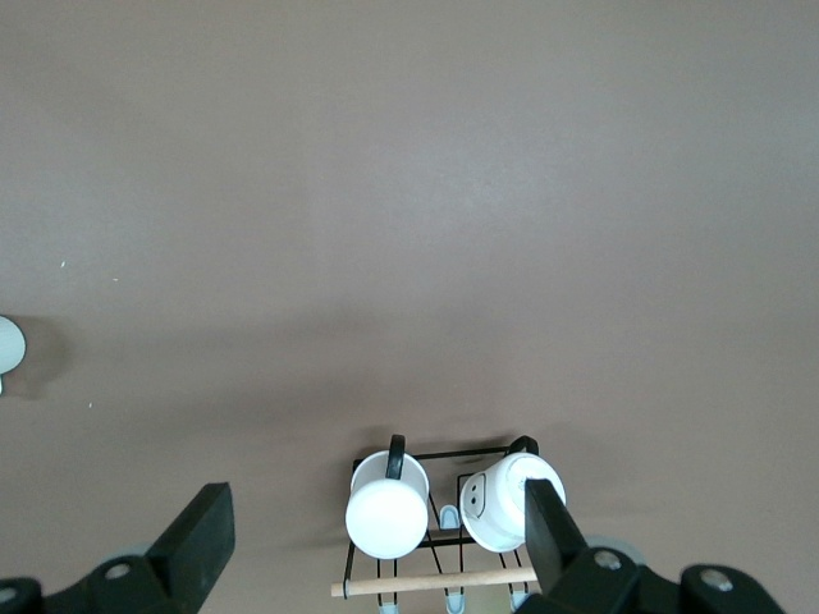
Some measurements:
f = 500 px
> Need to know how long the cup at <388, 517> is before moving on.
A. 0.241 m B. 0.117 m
B
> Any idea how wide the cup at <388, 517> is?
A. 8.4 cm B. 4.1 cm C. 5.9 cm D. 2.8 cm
A
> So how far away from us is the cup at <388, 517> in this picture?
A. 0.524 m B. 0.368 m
A
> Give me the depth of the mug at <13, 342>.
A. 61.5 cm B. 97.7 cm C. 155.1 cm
A
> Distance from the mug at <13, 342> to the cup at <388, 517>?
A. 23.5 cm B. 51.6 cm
B
